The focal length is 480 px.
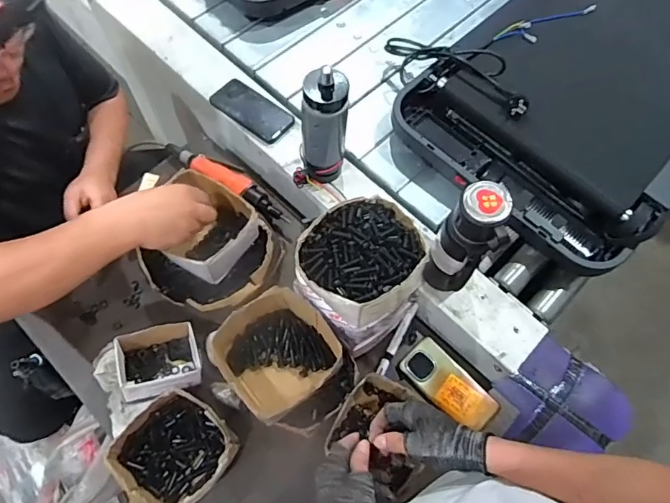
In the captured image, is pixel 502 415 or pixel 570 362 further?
pixel 570 362

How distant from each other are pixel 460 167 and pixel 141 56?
2.454ft

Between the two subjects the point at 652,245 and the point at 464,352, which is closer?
the point at 464,352

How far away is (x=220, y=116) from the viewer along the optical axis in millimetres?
957

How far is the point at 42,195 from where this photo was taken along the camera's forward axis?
862 millimetres

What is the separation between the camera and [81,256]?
2.124 ft

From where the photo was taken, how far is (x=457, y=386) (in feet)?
2.60

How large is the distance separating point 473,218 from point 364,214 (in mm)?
141

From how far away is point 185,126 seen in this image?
1.23 meters

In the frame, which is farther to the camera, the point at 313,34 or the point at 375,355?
the point at 313,34

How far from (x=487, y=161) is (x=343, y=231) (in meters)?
0.38

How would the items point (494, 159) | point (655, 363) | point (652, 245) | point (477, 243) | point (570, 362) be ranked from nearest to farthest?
point (477, 243), point (494, 159), point (570, 362), point (655, 363), point (652, 245)

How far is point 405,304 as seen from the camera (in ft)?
2.54

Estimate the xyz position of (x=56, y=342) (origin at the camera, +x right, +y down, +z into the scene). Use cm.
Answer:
(-47.5, 15.5, 82.2)

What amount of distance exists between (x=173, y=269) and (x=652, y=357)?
1.58 m

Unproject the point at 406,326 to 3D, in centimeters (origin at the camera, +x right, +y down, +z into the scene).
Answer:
(12.3, 12.9, 82.8)

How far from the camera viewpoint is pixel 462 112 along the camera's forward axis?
92.6 cm

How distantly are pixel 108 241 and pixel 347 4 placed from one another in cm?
74.4

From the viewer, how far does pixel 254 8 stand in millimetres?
1017

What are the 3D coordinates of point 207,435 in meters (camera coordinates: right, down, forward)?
(-0.199, 0.287, 0.750)

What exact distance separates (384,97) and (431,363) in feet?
1.75

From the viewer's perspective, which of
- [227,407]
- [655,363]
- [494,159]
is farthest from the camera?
[655,363]

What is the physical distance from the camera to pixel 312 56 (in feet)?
3.32
